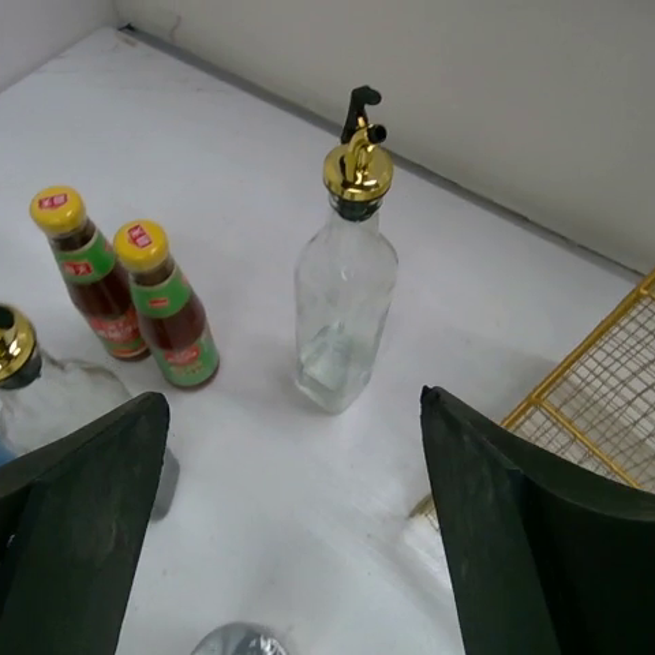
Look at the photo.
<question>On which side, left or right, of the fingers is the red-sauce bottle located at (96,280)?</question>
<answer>Left.</answer>
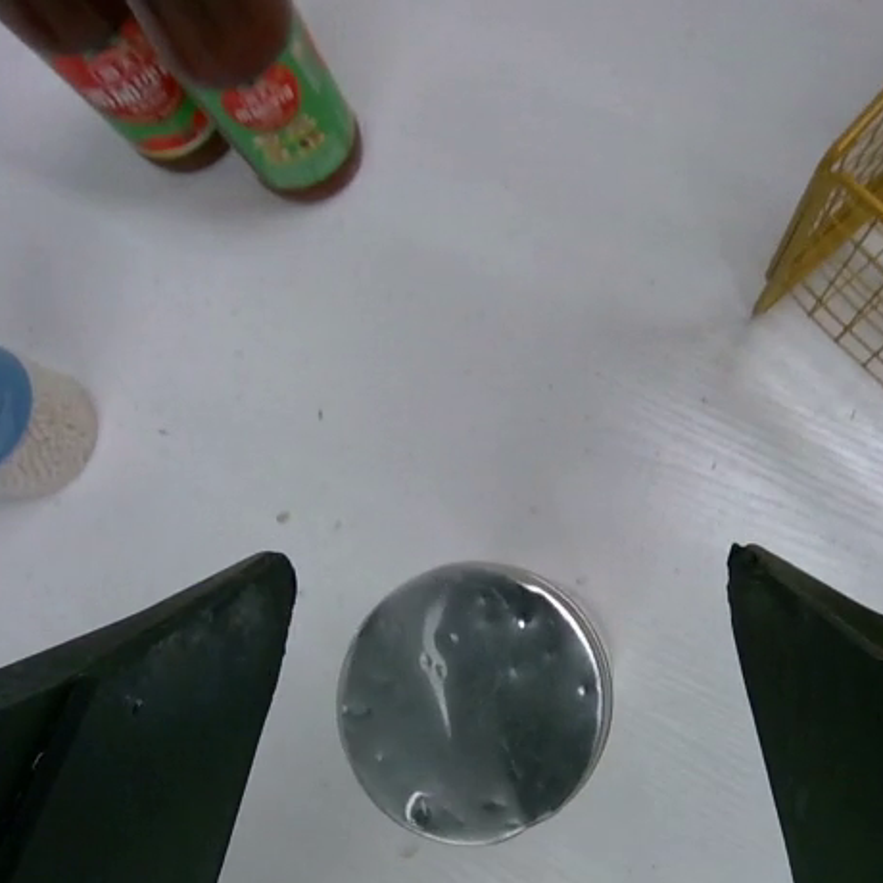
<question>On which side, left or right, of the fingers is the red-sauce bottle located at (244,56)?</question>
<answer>Left.</answer>
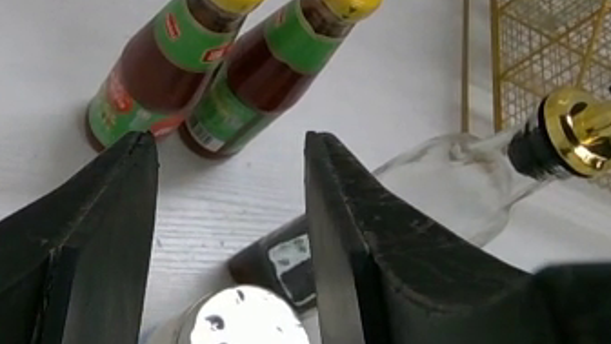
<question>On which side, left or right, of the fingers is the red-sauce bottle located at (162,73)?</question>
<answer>Left.</answer>
